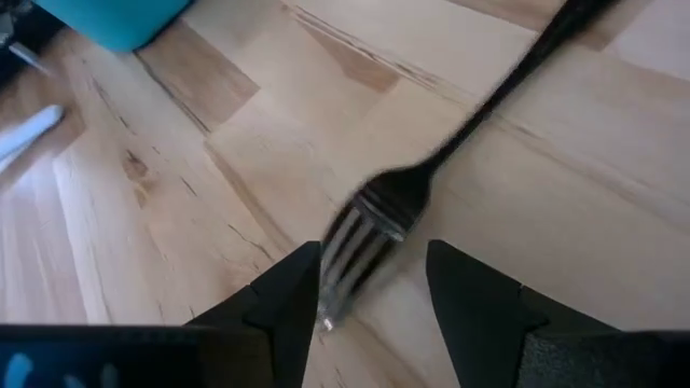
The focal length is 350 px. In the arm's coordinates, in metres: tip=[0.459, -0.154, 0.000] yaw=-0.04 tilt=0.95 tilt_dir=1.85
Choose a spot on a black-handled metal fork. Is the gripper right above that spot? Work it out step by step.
Black-handled metal fork: at (403, 191)
Spot straight below the gripper: (379, 257)
Error right in the picture ≈ 0.011 m
Error up in the picture ≈ 0.018 m
Picture right, in the arm's axes = (cos(yaw), sin(yaw)) = (cos(-0.04), sin(-0.04)) = (0.999, -0.040)
Picture up, in the arm's axes = (-sin(yaw), cos(yaw)) = (0.040, 0.999)
Move = error right × picture right + error up × picture up = 0.011 × (0.999, -0.040) + 0.018 × (0.040, 0.999) = (0.012, 0.018) m
Target = tip + move = (0.459, -0.154) + (0.012, 0.018) = (0.471, -0.136) m
Distance to move = √(0.012² + 0.018²) = 0.022 m
Lined up (within 0.02 m)? 0.022 ≥ 0.02, so no
